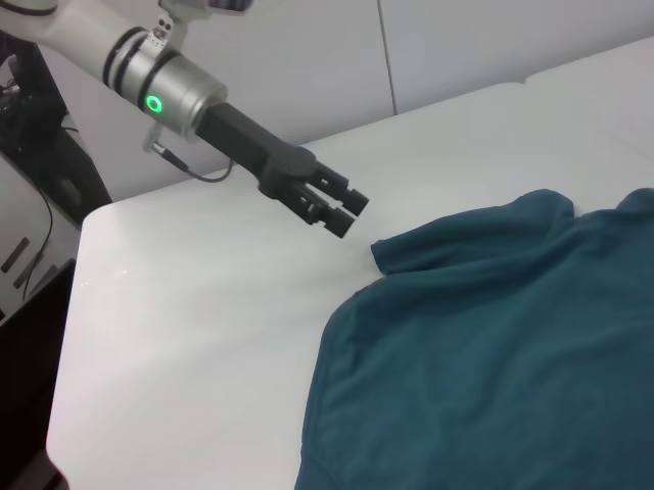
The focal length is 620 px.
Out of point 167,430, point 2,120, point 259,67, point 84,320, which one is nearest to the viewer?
point 167,430

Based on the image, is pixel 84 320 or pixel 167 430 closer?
pixel 167 430

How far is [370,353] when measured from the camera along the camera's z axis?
1.551ft

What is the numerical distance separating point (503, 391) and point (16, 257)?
170.6cm

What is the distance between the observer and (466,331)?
1.546 ft

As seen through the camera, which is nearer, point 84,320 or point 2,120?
point 84,320

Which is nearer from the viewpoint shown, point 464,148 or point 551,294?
point 551,294

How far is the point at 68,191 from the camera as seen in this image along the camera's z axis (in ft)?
5.795

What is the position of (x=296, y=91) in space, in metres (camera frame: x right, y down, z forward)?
(-0.046, -0.194, 0.776)

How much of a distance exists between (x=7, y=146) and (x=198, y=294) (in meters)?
1.252

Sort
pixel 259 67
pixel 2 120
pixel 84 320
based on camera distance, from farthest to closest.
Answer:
pixel 2 120 → pixel 259 67 → pixel 84 320

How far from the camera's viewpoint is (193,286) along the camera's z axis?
0.610 metres

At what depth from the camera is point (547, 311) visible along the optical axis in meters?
0.469

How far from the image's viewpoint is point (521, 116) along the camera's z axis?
0.743 meters

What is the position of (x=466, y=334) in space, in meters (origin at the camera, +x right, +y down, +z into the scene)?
(0.101, 0.067, 0.469)

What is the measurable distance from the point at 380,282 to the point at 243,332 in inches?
5.02

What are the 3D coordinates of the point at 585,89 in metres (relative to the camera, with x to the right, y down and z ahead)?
(0.308, -0.193, 0.765)

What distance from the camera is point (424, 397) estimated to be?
431 millimetres

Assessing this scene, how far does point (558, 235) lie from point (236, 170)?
0.427 metres

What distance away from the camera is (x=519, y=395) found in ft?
1.367

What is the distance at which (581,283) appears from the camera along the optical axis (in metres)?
0.484

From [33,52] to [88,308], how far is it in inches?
37.31

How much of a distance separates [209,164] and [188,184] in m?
0.040
